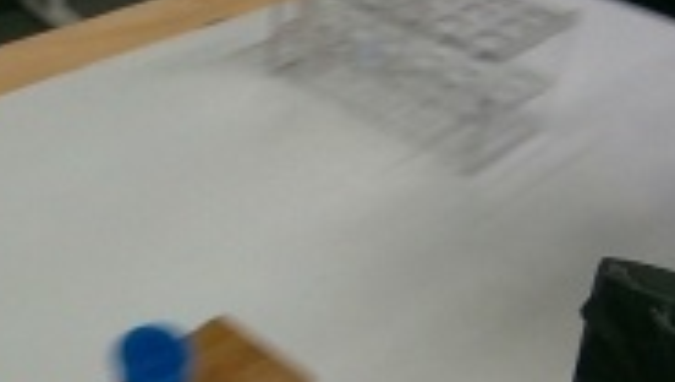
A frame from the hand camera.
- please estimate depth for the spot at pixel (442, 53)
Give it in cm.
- 44.6cm
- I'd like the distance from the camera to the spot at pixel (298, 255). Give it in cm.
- 38.7cm
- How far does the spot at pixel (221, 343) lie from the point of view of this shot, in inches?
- 8.6in
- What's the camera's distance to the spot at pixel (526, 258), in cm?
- 40.9cm
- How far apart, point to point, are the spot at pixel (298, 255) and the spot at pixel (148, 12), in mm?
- 331mm
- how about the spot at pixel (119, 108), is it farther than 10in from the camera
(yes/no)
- Yes
